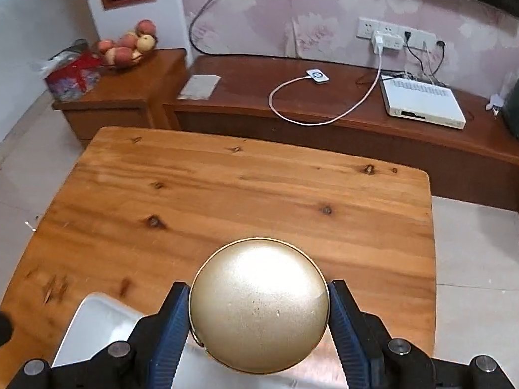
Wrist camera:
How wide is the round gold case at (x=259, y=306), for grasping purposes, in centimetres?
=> 5.1 centimetres
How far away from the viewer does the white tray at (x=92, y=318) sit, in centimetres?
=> 29.4 centimetres
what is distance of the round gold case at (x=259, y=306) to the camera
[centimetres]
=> 10.4 centimetres
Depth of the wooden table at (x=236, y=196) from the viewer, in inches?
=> 17.9 inches
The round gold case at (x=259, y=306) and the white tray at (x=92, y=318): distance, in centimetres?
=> 28.3 centimetres
